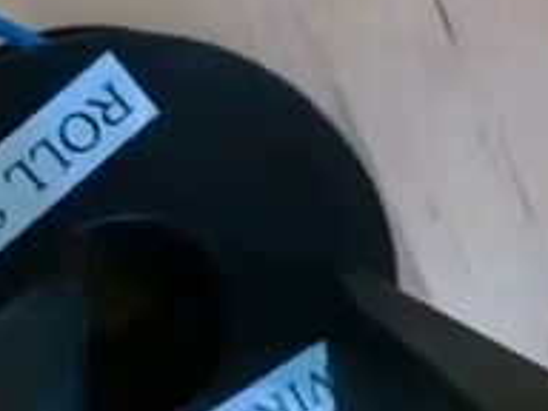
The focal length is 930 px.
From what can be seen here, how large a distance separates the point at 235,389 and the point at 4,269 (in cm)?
3.2

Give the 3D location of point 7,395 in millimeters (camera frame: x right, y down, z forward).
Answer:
(-21, 15, 70)

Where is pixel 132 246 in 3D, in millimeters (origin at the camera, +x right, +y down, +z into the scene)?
(-18, 5, 113)

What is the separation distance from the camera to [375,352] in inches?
3.69

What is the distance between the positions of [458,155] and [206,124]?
0.045 m

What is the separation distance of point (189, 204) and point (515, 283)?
0.194ft

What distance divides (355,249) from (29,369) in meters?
0.053

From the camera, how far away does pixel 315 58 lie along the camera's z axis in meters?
0.130

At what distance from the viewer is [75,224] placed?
0.107 metres

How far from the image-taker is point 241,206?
0.369 ft

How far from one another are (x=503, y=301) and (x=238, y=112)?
0.057m

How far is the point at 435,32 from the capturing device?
0.439 feet

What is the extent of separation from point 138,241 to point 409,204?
4.4 cm

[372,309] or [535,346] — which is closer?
[372,309]

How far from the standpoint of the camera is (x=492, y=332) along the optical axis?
0.481 feet

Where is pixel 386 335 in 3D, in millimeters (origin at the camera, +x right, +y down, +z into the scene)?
(10, 12, 90)

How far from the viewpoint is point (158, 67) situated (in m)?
0.109

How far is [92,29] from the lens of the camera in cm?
11.6

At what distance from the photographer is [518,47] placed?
0.453 ft
